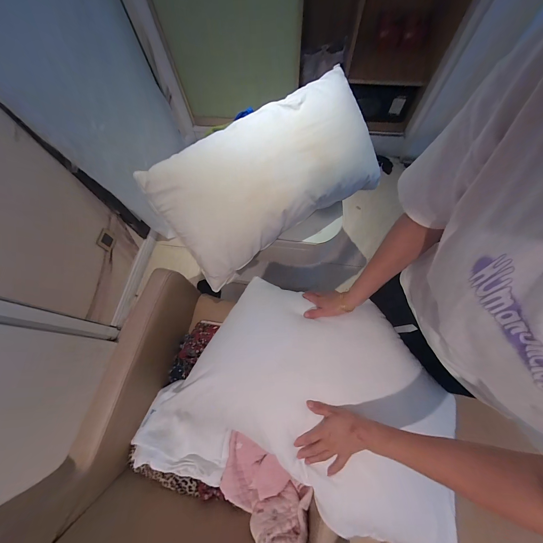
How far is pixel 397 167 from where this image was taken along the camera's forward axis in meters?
1.530

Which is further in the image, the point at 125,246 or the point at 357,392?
the point at 125,246

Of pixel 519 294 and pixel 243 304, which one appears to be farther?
pixel 243 304

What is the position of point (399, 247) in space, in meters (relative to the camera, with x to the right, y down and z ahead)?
(0.216, -0.041, 0.395)

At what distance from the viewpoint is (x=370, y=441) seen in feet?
1.226

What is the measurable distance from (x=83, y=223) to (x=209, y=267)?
2.157 ft

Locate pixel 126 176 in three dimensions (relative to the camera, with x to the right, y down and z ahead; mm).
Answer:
(-683, -448, 1097)

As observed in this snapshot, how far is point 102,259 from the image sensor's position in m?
1.107

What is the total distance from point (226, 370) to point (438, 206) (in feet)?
1.682

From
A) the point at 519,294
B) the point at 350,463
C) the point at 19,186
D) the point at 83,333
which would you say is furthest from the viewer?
the point at 83,333

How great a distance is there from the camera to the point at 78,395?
1020mm

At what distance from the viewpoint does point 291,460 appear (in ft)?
1.506

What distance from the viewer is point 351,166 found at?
717mm

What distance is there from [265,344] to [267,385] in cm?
8.6

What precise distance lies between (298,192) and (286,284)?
730 millimetres

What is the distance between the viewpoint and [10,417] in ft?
2.831

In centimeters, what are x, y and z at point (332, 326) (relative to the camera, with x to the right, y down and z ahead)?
(13.8, 12.4, 52.5)

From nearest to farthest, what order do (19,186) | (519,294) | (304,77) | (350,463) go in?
(519,294)
(350,463)
(19,186)
(304,77)

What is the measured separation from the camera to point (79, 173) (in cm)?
92.2

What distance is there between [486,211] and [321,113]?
0.616m

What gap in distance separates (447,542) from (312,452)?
10.74 inches

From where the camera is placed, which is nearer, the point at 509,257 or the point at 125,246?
the point at 509,257

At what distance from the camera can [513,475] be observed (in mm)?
261
